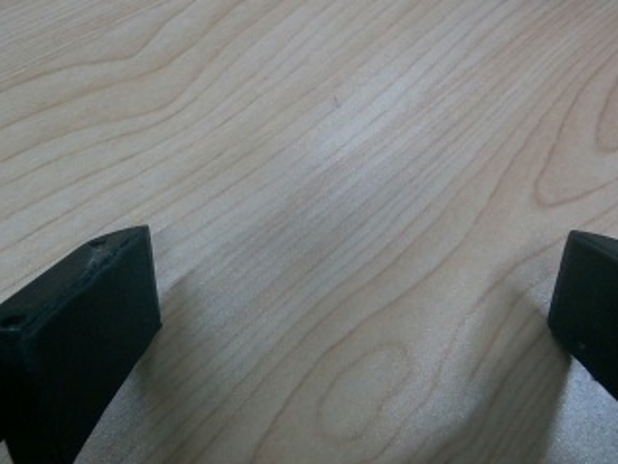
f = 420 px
<question>is the surface at x=136, y=145 behind the surface at x=230, y=350 depth-wise
(yes/no)</question>
<answer>Yes.</answer>
<question>How far away does the surface at x=114, y=51 sit from the point where this was shot?</question>
<answer>13.5 centimeters.</answer>
<question>Give the depth of the surface at x=111, y=223 relative to the camera.</question>
<answer>10.9 centimeters.</answer>
